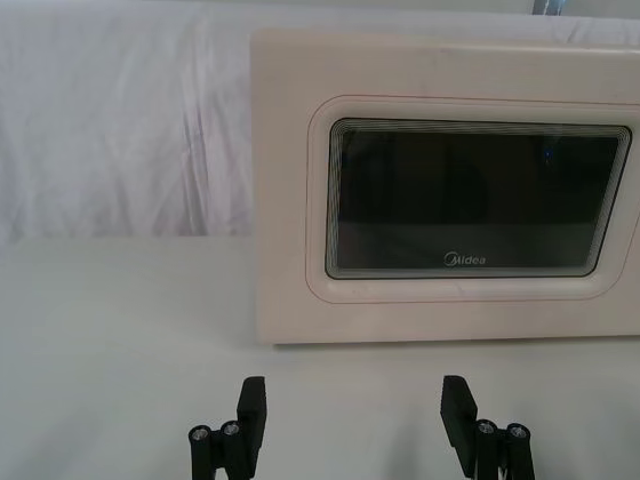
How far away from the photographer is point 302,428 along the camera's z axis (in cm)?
32.1

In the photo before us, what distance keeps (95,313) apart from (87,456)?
184mm

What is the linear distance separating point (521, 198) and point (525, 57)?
0.342 ft

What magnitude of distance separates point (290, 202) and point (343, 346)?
0.494 feet

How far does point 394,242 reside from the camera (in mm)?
353

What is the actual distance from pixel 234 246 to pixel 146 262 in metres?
0.112

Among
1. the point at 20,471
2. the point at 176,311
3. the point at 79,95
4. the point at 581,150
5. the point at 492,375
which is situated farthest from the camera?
the point at 79,95

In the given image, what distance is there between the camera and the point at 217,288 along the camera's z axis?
50.3 cm

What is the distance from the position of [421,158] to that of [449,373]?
0.583 feet

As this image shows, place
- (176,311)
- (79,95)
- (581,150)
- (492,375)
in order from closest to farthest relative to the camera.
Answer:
(581,150) → (492,375) → (176,311) → (79,95)

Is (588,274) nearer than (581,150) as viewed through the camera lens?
No

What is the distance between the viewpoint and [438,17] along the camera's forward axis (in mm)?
621

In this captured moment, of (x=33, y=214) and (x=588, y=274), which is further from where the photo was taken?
(x=33, y=214)

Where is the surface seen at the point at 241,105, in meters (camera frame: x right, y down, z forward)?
(-0.110, -0.190, 0.639)

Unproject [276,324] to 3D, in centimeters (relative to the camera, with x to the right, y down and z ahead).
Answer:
(-3.6, 6.8, 36.9)

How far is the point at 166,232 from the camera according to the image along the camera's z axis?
699 mm

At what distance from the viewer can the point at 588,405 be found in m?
0.339

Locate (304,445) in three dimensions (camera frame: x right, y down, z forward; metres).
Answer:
(-0.010, 0.139, 0.308)

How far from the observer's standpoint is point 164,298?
48.1cm

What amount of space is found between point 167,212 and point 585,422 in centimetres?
58.6

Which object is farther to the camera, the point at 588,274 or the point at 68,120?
the point at 68,120

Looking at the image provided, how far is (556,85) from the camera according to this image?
12.04 inches

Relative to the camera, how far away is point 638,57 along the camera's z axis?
0.303 metres
